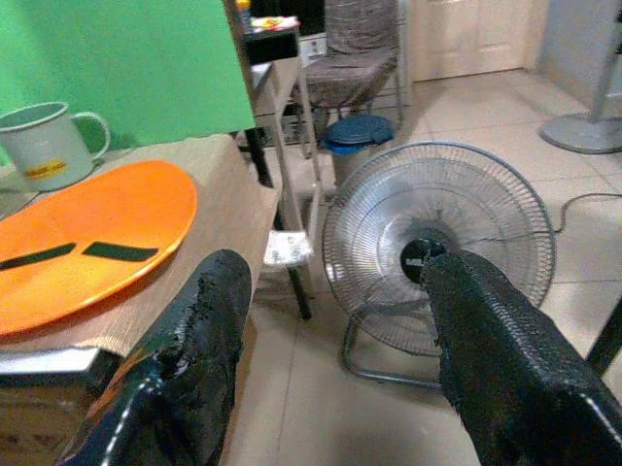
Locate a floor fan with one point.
column 437, row 244
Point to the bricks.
Not in the image
